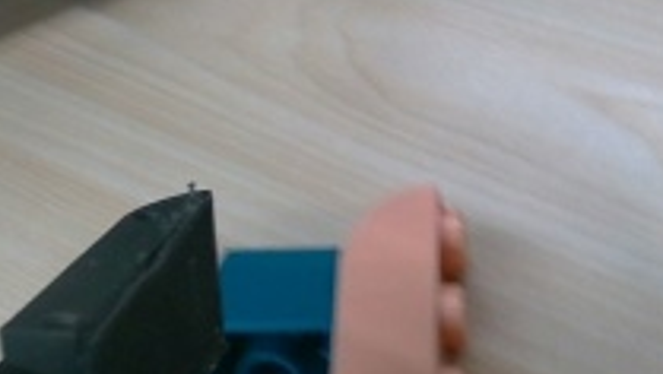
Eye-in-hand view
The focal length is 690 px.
The surface at (74, 286) or the surface at (122, 182): which one is farther away from the camera?
(A) the surface at (74, 286)
(B) the surface at (122, 182)
=> B
What is the Euclidean distance between the surface at (499, 106) and the surface at (74, 286)?
(A) 8.1 inches
(B) 13.2 inches
(C) 3.1 inches
(D) 5.0 inches
=> D
Estimate the camera's range to the surface at (521, 280).
(A) 6.2 inches
(B) 13.3 inches
(C) 1.4 inches
(D) 2.9 inches
=> A
I'd like the distance from the camera to the surface at (363, 83).
(A) 7.4 inches
(B) 10.4 inches
=> A
How far is the surface at (331, 122) from where the picture was taken?
(A) 11.5 inches
(B) 4.6 inches
(C) 7.3 inches
(D) 2.9 inches
=> C
Quick check: how far is the surface at (521, 280) from the surface at (122, 182)?
(A) 6.3 inches
(B) 4.3 inches
(C) 2.9 inches
=> B
